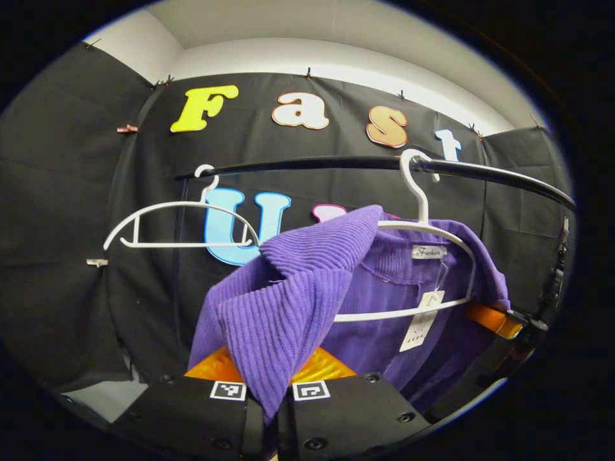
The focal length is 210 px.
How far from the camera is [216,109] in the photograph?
677mm

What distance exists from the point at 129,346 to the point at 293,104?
5.381ft

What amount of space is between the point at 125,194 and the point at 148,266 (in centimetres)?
40.0

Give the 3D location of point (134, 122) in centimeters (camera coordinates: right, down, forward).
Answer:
(-85.2, -66.3, 62.6)

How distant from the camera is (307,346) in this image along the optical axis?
74mm

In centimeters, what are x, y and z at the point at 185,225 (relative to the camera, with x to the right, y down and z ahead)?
(-48.1, -2.4, 70.8)

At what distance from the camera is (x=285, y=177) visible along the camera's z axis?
71.3 cm

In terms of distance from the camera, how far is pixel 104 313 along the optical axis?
0.54m

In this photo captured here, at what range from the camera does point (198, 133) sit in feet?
2.22

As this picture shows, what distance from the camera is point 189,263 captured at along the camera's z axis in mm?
685

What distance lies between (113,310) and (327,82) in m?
1.68

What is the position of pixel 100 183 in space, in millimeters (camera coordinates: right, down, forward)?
(-883, -251, 526)

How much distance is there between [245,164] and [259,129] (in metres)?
0.51

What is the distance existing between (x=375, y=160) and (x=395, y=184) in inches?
23.53

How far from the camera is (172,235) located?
0.69 metres

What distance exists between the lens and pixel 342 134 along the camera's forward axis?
2.367ft

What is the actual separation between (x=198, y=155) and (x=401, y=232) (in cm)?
79.2

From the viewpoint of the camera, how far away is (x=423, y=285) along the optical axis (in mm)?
197
